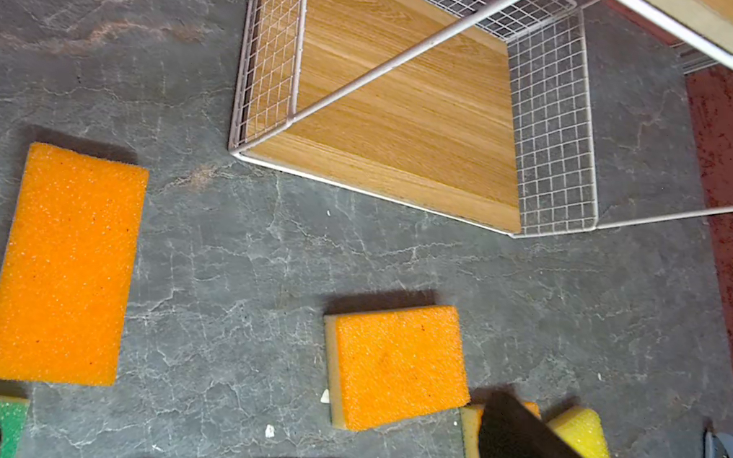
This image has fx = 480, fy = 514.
### What's the camera depth reading for the point at 185,199? [cm] Leave out the unit.
31.1

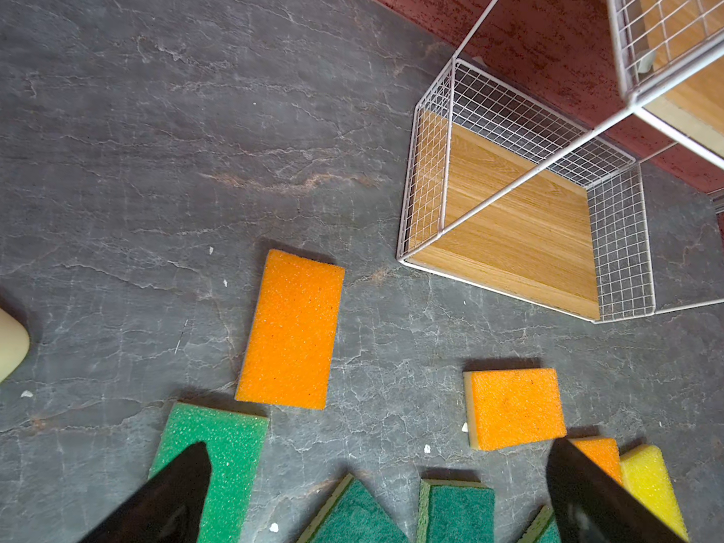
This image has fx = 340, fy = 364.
### What's the camera depth reading for the point at 429,71? [cm] Leave out the unit.
45.4

